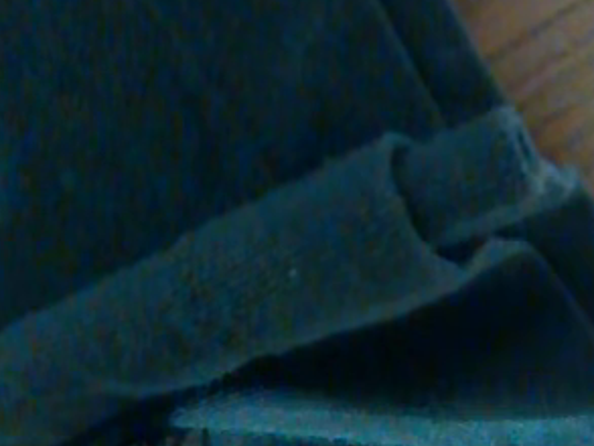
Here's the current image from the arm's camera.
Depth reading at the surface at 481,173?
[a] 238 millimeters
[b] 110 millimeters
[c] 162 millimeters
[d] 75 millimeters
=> d
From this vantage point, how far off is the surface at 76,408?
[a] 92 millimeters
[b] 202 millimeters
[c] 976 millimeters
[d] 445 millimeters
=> a
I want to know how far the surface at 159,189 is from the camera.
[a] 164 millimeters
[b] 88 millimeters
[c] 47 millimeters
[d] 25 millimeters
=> b
